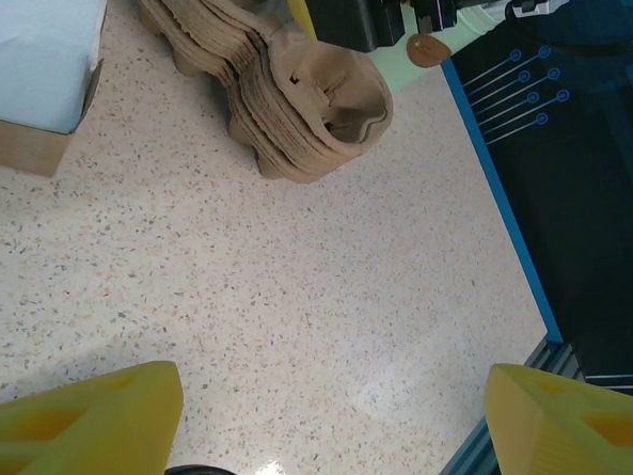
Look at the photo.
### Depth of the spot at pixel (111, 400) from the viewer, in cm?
The camera is 7.2 cm from the spot at pixel (111, 400).

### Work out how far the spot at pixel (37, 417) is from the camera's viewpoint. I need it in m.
That's 0.071 m.

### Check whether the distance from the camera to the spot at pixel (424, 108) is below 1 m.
yes

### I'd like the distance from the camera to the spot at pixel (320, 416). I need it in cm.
I'd estimate 34.1 cm.

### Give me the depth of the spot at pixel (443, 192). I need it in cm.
Maybe 56.1 cm.

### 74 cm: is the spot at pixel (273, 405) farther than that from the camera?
no

